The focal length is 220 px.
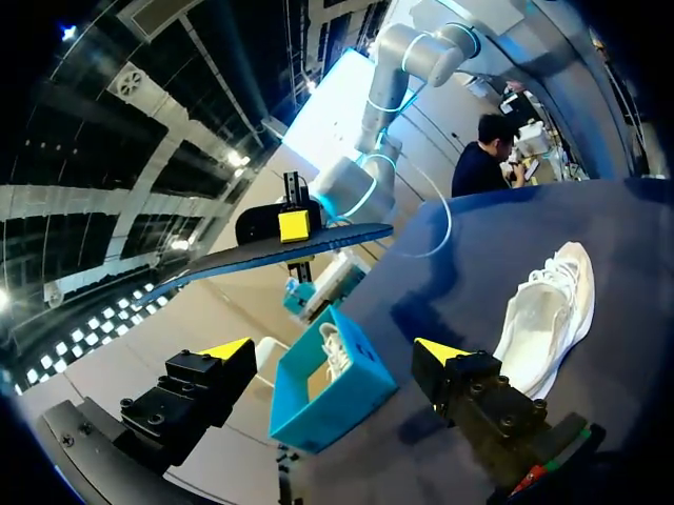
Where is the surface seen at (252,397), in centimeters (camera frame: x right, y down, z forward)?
(-85.7, 145.1, 187.5)

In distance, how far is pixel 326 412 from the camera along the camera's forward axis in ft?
1.30

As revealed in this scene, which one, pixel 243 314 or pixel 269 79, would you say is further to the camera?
pixel 269 79

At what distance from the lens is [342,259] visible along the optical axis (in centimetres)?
192.2

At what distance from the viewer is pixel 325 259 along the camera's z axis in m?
2.36

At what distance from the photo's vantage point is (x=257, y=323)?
8.732 feet

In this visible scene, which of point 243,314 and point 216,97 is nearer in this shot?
point 243,314

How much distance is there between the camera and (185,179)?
4.13 m

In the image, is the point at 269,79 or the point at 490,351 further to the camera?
the point at 269,79

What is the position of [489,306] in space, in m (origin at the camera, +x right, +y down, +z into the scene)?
(0.314, 0.100, 0.367)

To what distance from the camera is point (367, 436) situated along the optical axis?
0.37m

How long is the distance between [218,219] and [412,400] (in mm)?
6913

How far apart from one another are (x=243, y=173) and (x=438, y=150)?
532.5cm

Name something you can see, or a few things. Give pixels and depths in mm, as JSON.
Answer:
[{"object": "insole", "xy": [263, 258], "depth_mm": 135}]

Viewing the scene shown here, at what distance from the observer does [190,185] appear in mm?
4390

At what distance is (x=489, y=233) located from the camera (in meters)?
0.50

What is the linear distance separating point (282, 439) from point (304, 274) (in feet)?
1.44

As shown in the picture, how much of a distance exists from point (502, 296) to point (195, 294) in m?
2.90
